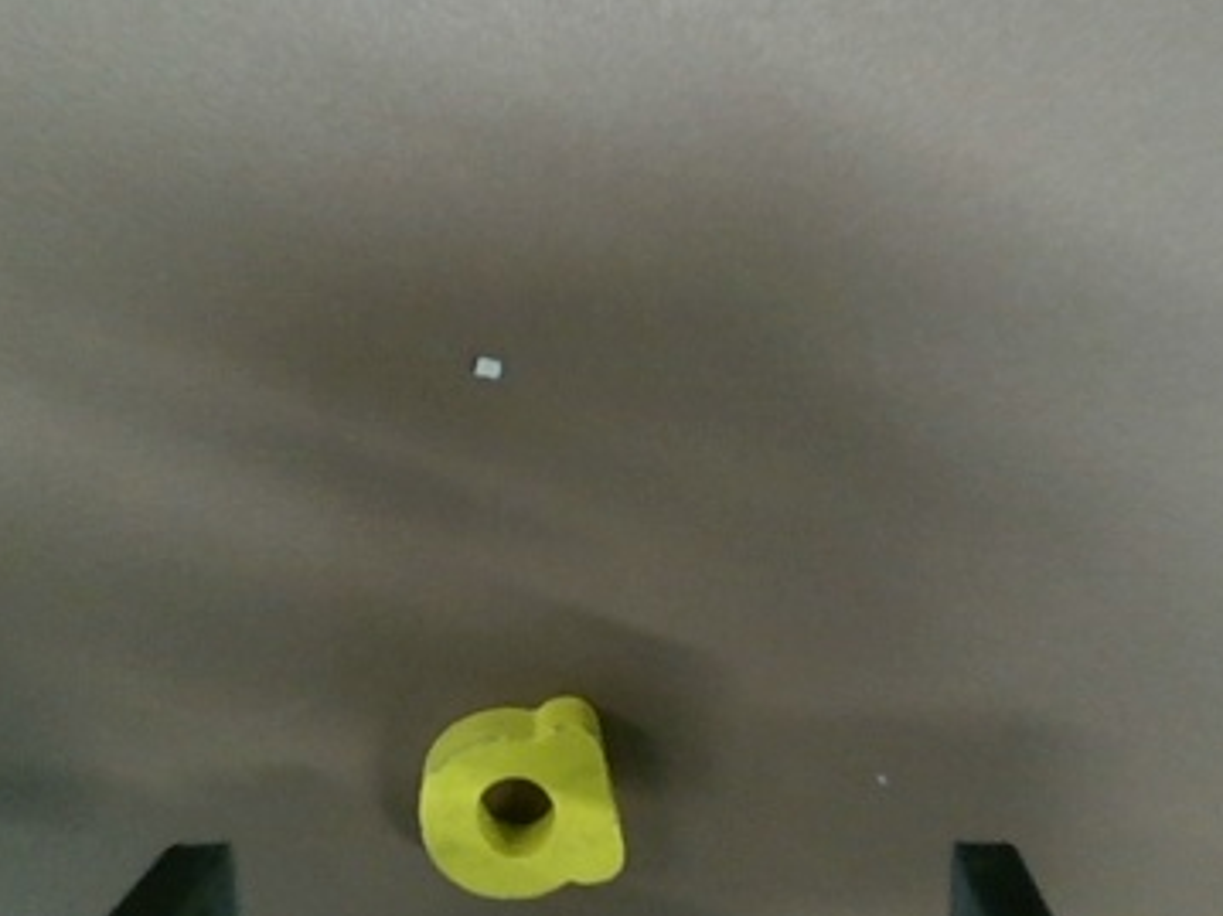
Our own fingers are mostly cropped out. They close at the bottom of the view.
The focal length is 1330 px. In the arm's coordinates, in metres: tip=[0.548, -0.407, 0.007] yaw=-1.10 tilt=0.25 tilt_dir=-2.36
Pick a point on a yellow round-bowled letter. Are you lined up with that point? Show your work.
Yellow round-bowled letter: at (516, 801)
Spot straight below the gripper: (593, 833)
Gap right in the picture: about -0.010 m
Gap up in the picture: about 0.002 m
Picture right, in the arm's axes = (cos(yaw), sin(yaw)) = (cos(-1.10), sin(-1.10)) = (0.454, -0.891)
Picture up, in the arm's axes = (-sin(yaw), cos(yaw)) = (0.891, 0.454)
Move = gap right * picture right + gap up * picture up = -0.010 * (0.454, -0.891) + 0.002 * (0.891, 0.454) = (-0.003, 0.010) m
New position = tip + move = (0.548, -0.407) + (-0.003, 0.010) = (0.545, -0.397) m
Distance to move = sqrt((-0.003)^2 + 0.010^2) = 0.010 m
Lined up (within 0.02 m)? 0.010 < 0.02, so yes
